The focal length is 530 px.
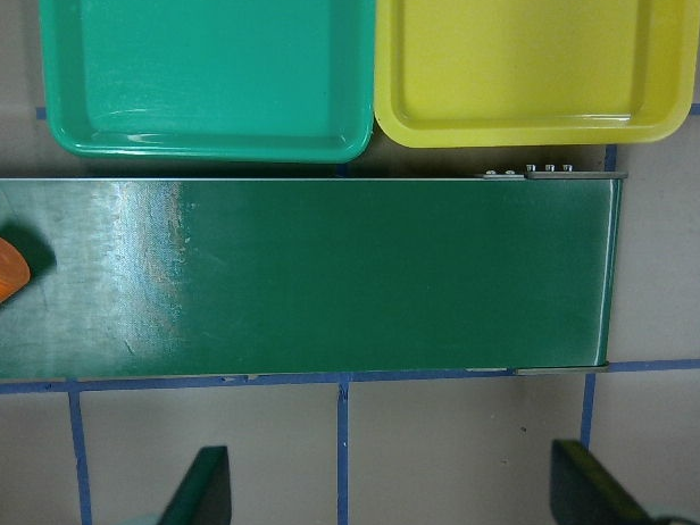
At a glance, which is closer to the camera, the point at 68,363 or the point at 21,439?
the point at 68,363

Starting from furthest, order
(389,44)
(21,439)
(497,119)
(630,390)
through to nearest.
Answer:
(630,390)
(21,439)
(497,119)
(389,44)

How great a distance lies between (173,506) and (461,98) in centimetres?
40.2

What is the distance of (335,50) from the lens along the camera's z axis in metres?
0.42

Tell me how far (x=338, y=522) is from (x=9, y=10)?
527mm

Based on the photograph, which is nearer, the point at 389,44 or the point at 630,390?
the point at 389,44

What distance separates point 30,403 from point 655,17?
0.63 m

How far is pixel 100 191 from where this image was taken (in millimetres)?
376

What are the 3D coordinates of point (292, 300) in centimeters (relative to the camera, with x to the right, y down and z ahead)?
(-4.3, 2.9, 39.9)

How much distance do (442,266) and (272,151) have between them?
0.16 metres

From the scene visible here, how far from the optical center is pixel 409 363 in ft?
1.36

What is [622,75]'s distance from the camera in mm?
448

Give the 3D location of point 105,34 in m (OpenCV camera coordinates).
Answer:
(-0.192, -0.179, 0.414)

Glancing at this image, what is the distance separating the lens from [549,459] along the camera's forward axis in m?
0.52

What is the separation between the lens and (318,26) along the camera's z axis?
42.1cm

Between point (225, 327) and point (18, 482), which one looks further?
point (18, 482)

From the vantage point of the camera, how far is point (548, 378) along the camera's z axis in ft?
1.64

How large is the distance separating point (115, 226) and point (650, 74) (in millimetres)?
446

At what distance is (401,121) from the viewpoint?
423 millimetres

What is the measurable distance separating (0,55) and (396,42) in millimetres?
313

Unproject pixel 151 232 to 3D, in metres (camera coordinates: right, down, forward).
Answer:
(-0.144, -0.022, 0.384)

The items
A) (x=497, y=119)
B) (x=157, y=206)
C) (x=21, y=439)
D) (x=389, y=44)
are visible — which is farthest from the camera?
(x=21, y=439)

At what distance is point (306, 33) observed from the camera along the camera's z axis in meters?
0.42
